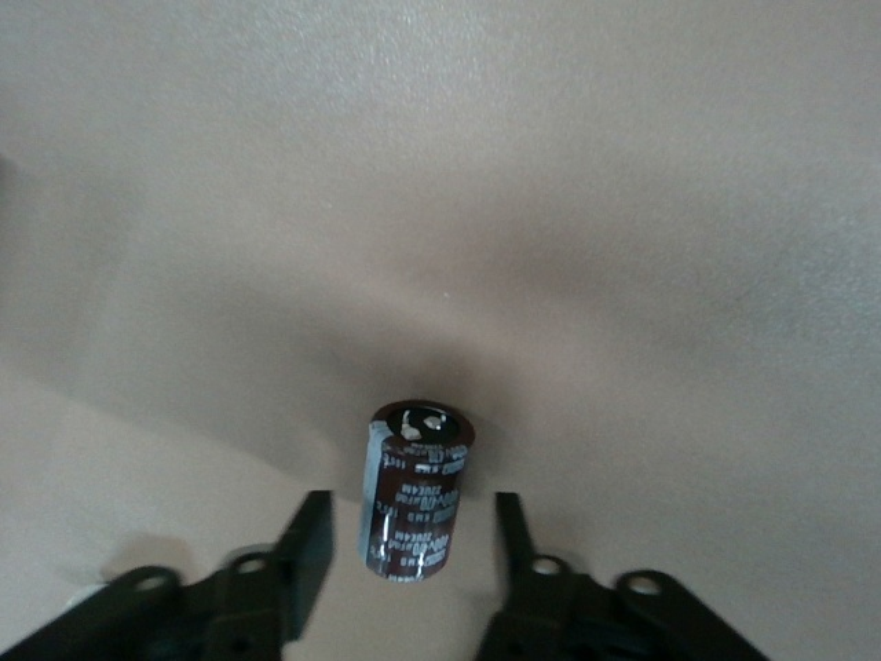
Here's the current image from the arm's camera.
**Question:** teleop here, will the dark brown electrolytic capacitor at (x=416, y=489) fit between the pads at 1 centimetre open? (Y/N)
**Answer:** N

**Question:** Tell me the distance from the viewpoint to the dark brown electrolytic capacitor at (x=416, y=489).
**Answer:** 14.4 centimetres

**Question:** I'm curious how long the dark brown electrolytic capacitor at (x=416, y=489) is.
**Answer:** 5.3 centimetres

